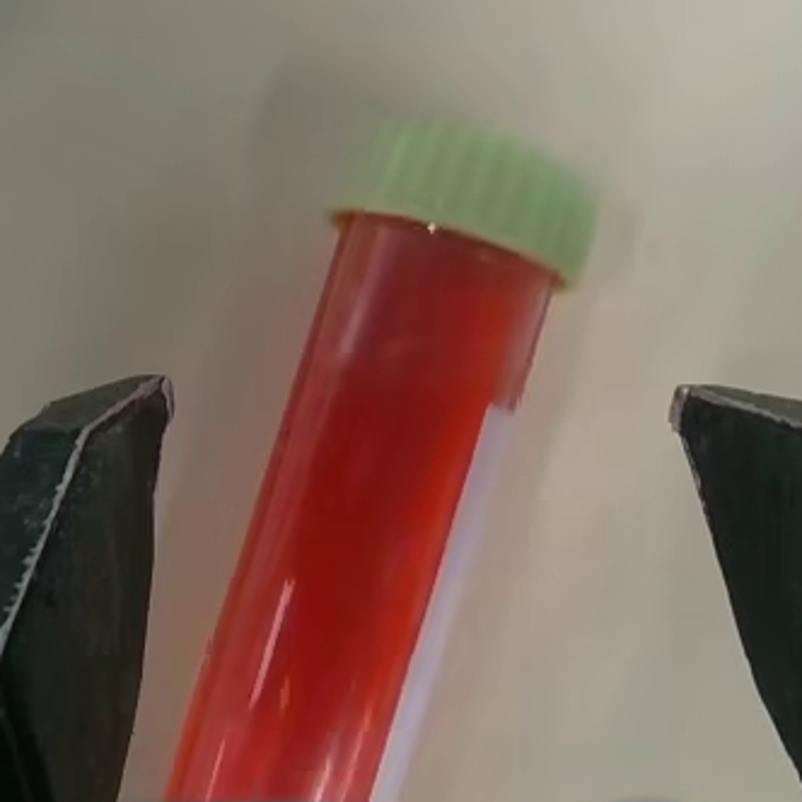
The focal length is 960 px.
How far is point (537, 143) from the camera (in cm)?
14.7
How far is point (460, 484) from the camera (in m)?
0.124
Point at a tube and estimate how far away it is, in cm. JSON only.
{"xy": [378, 501], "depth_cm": 12.2}
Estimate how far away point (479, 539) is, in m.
0.136
